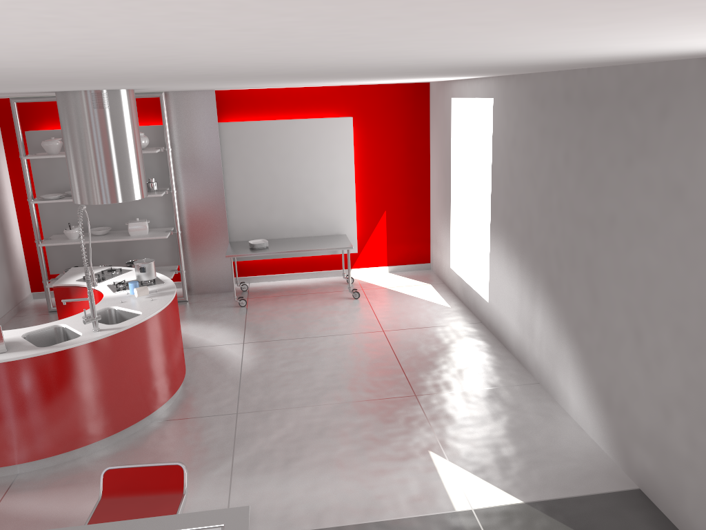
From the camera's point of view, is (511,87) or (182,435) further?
(511,87)

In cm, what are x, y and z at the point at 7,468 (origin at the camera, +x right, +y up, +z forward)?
(-242, -143, 429)

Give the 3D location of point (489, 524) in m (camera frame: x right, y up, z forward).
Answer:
(0.81, -1.54, 3.63)

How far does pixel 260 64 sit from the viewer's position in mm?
2105

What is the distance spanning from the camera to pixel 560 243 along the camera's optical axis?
4.74 metres

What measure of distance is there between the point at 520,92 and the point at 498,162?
0.82 m

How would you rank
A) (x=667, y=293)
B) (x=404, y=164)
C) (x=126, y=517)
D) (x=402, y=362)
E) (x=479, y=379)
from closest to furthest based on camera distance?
(x=126, y=517) → (x=667, y=293) → (x=479, y=379) → (x=402, y=362) → (x=404, y=164)

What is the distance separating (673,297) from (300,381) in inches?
127

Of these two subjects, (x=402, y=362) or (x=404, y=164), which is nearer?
(x=402, y=362)

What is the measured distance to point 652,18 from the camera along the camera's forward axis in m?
1.09

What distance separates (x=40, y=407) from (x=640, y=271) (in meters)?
4.06

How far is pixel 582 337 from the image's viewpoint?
4.51m

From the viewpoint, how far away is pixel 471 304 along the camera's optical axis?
7072 millimetres

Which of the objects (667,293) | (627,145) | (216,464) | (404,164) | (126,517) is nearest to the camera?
(126,517)

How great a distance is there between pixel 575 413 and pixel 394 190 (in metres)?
4.52

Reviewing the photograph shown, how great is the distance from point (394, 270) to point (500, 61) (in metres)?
6.29

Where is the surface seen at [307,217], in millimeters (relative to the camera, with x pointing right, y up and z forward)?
(-610, 628, 8133)

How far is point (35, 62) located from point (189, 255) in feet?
21.5

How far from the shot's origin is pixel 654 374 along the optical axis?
12.0 ft

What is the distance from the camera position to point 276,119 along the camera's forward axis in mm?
8033

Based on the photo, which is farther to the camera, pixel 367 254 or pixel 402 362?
pixel 367 254

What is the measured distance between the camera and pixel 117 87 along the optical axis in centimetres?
463

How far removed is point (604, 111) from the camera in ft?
13.1
